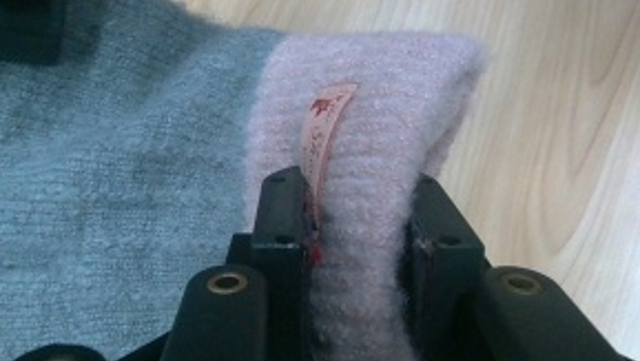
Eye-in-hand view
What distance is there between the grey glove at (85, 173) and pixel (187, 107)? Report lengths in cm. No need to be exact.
3 cm
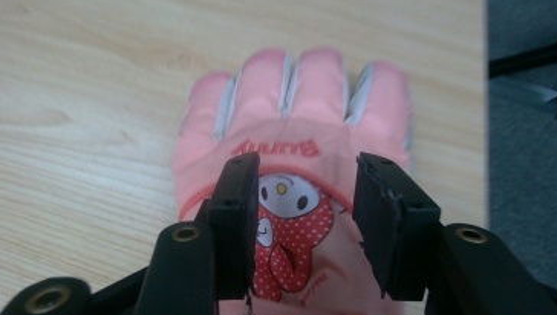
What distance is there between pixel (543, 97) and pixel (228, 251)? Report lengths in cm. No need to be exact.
132 cm
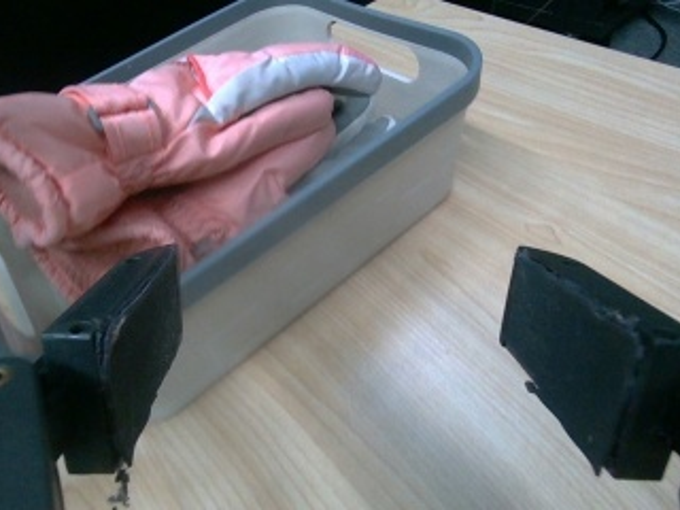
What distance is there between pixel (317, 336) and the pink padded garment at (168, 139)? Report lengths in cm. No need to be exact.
13 cm
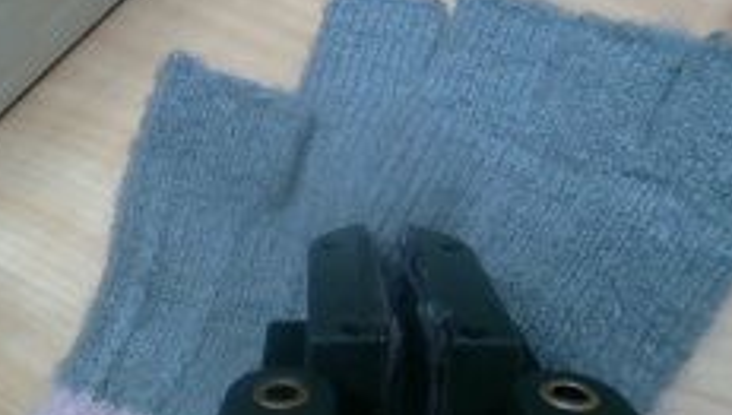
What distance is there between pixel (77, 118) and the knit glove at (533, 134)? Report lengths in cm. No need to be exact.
21 cm
